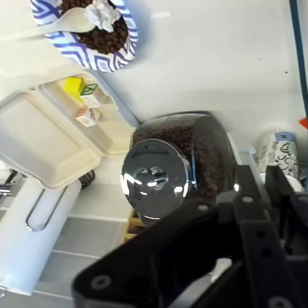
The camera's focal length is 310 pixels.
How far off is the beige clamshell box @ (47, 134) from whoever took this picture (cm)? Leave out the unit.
73.7
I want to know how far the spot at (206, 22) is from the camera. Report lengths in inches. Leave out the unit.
16.8
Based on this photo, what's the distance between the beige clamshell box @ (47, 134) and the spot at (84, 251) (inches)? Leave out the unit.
13.8
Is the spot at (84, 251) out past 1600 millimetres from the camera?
No
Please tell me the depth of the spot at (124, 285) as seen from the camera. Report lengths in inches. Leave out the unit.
3.4
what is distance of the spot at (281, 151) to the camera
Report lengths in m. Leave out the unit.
0.501
